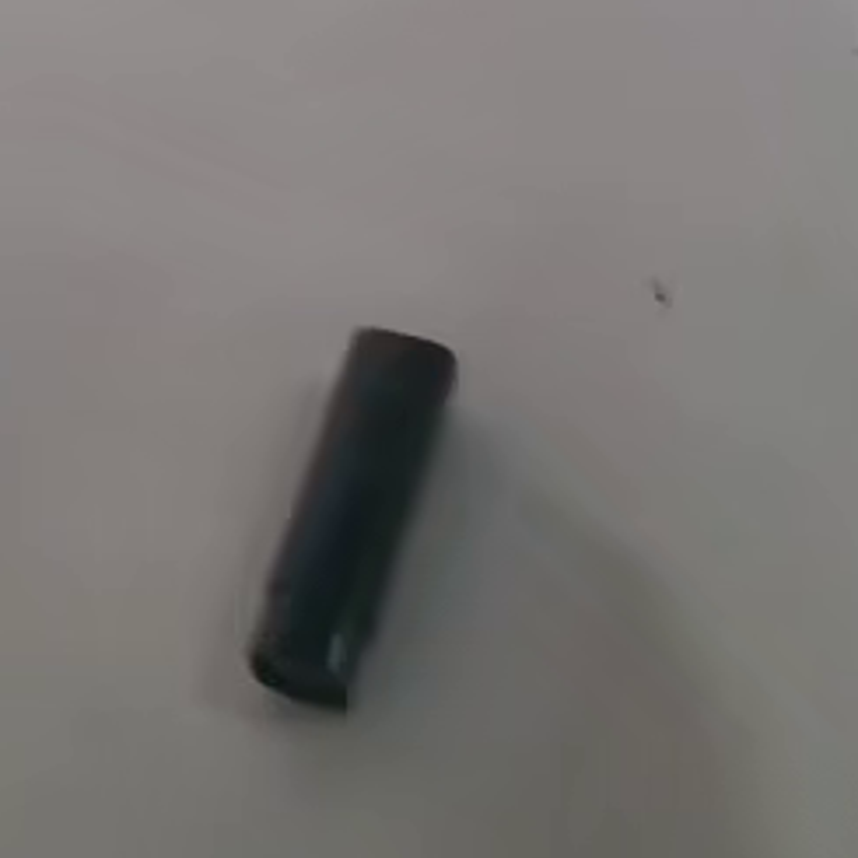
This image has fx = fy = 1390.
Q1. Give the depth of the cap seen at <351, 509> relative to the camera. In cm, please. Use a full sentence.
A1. The cap seen at <351, 509> has a depth from the camera of 11.6 cm.

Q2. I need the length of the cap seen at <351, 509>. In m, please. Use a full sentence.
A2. The true length of the cap seen at <351, 509>, not its pixel size, is 0.033 m.

